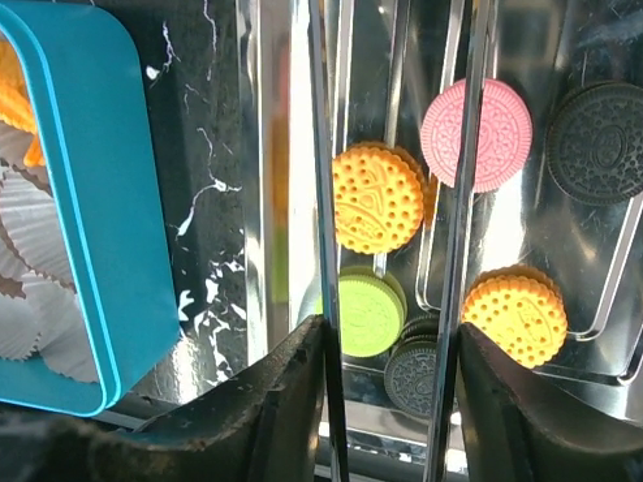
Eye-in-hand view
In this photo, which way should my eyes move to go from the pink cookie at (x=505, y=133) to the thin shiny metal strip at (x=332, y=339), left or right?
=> Left.
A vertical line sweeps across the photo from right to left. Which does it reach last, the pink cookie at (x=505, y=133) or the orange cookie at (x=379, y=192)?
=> The orange cookie.
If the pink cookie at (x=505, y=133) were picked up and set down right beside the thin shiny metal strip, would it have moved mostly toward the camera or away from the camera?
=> Toward the camera.
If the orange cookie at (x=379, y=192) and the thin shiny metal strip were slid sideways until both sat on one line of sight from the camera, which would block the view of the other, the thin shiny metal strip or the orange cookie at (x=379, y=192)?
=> The thin shiny metal strip.
